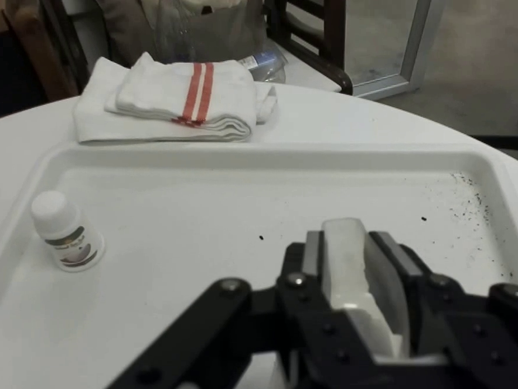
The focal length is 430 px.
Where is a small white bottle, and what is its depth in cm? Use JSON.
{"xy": [71, 236], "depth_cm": 34.6}
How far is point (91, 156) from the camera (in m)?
0.45
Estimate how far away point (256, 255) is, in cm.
38.1
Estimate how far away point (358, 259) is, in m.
0.16
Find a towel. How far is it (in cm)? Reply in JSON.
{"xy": [102, 125], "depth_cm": 44.3}
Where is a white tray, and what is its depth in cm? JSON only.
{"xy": [198, 209], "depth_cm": 42.1}
